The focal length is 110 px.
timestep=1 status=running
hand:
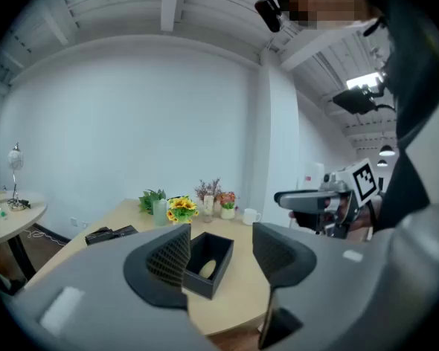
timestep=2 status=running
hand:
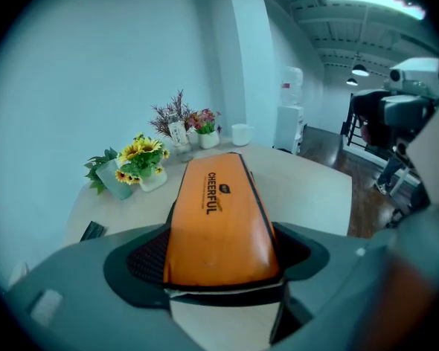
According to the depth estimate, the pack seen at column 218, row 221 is 94mm from the camera.
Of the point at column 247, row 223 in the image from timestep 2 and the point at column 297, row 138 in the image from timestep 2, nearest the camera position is the point at column 247, row 223 in the image from timestep 2.
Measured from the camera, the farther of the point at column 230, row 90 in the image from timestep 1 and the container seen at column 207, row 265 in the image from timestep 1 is the point at column 230, row 90 in the image from timestep 1.
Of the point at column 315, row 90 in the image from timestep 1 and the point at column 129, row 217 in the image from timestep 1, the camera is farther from the point at column 315, row 90 in the image from timestep 1.
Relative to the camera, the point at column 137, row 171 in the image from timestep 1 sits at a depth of 932mm.
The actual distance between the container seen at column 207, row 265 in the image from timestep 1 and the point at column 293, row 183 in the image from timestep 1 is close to 1341mm.
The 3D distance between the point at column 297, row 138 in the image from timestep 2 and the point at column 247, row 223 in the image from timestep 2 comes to 1698mm.
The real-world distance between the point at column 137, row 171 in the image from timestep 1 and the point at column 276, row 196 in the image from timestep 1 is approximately 1144mm.
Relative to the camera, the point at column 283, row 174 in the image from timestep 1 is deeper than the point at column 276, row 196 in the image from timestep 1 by 958mm.
